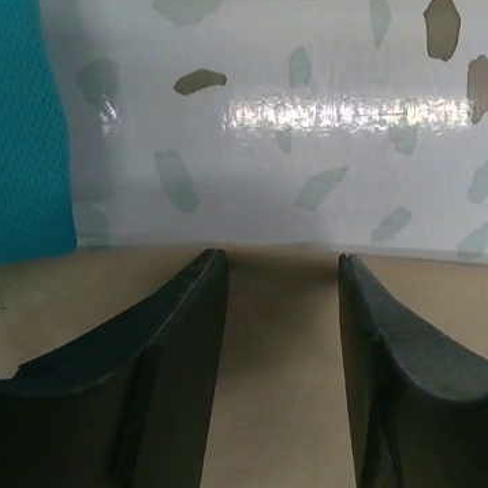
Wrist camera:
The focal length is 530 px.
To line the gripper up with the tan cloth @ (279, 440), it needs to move 0.2 centimetres to the left.
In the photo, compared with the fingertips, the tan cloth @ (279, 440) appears lower.
